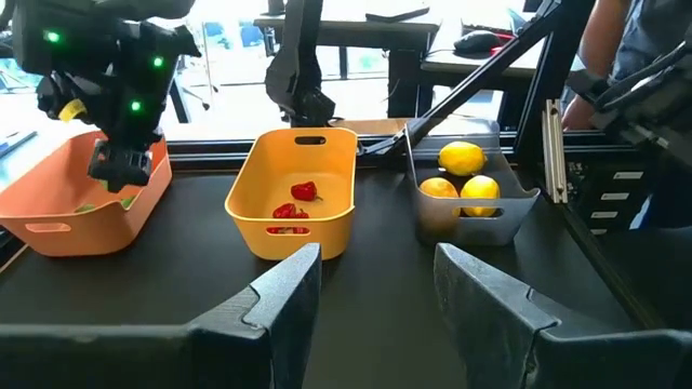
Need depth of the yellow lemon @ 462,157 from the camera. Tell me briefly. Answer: From the viewpoint of this photo, the yellow lemon @ 462,157 is 502 millimeters away.
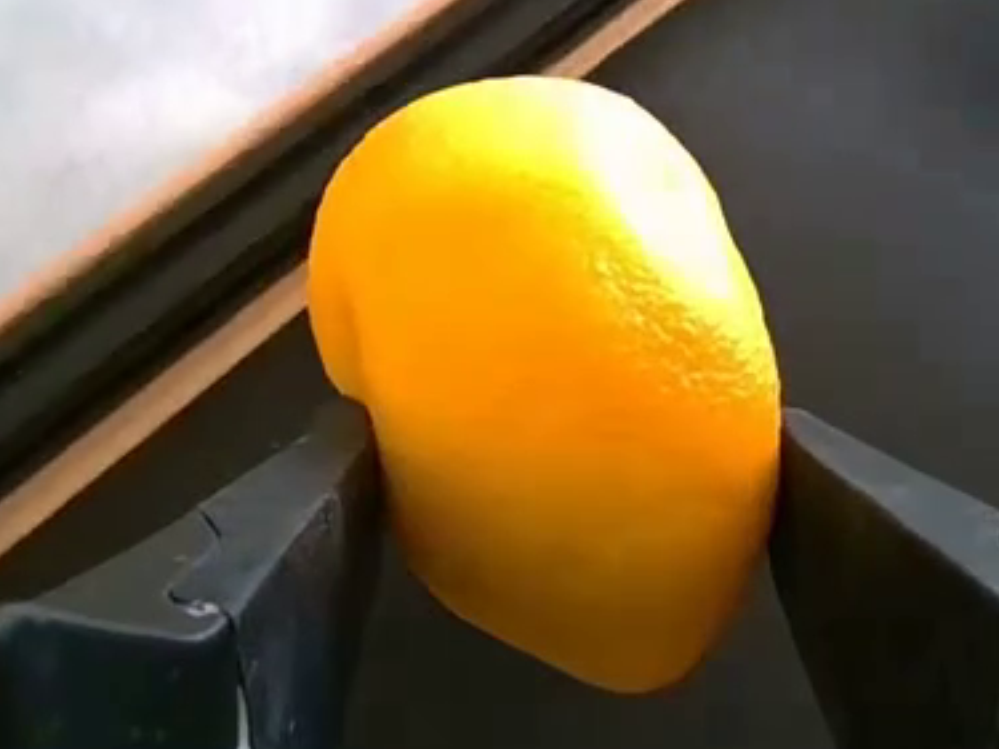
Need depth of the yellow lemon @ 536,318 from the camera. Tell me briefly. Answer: From the viewpoint of this photo, the yellow lemon @ 536,318 is 89 millimeters away.
